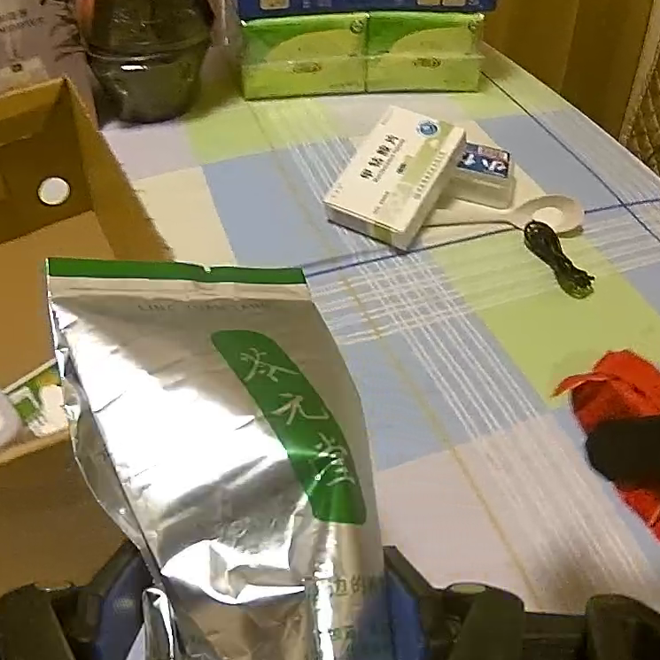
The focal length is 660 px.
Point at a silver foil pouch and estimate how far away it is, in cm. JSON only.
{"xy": [210, 392], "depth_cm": 14.1}
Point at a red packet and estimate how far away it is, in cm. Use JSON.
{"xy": [623, 384], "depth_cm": 17.7}
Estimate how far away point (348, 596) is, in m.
0.12
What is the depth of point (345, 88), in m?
0.65
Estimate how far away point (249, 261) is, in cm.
49.3
